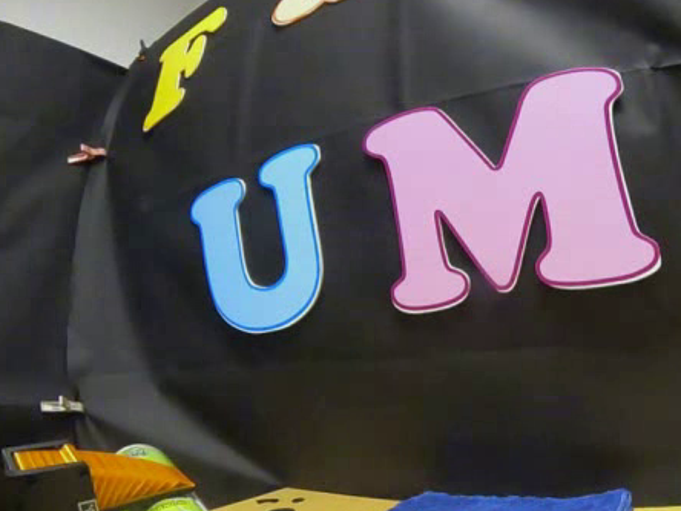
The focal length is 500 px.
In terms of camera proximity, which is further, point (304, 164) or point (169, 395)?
point (169, 395)

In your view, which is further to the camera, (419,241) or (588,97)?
(419,241)

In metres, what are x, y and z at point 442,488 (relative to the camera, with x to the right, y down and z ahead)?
(0.143, 0.419, 0.689)

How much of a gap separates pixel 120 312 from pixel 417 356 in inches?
33.13

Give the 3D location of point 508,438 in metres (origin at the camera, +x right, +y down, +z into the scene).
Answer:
(0.228, 0.293, 0.617)

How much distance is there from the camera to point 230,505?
0.914m

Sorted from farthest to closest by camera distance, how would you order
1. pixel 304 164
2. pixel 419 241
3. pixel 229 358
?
pixel 229 358 > pixel 304 164 > pixel 419 241

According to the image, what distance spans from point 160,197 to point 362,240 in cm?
61.7

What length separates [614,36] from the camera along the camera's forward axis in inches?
21.97

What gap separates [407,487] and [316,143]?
0.685m

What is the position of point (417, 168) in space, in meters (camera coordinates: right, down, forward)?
(0.108, -0.149, 0.725)

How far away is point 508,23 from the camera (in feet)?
2.178

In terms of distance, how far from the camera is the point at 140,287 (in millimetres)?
1158

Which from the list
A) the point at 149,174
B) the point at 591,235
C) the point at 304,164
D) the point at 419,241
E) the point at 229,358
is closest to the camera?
the point at 591,235

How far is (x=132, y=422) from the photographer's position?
1063mm

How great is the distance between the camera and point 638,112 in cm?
52.7

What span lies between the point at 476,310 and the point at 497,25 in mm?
509

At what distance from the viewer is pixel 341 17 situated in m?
0.886

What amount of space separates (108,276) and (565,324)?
3.664ft

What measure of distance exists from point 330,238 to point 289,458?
484mm

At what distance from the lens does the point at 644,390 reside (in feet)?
1.641

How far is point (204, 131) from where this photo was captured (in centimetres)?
106.3

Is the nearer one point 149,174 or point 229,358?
point 229,358
